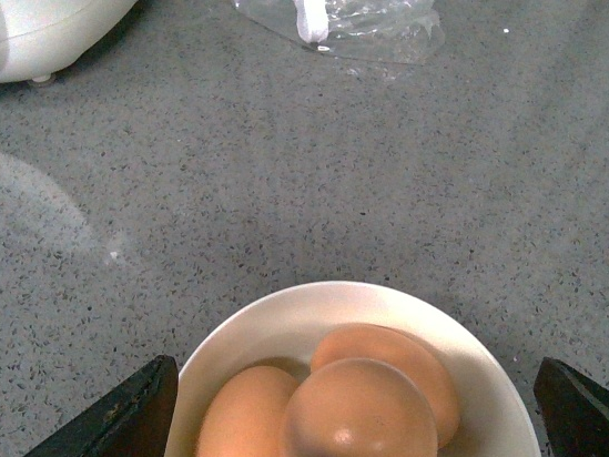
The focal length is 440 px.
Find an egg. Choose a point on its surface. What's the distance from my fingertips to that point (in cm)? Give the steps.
Where the fingertips would meet: pixel (347, 370), depth ≈ 10.0 cm
Egg: pixel (359, 433), depth ≈ 10.2 cm
Ahead = object depth - fingertip depth = 10.2 - 10.0 = 0.2 cm
Right of the fingertips ≈ 0.3 cm
Down from the fingertips ≈ 1.5 cm
Total distance = √(ahead² + right² + down²) = √(0.2² + 0.3² + 1.5²) = 1.5 cm
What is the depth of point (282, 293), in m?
0.16
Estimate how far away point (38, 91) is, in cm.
29.7
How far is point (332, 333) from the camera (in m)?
0.17
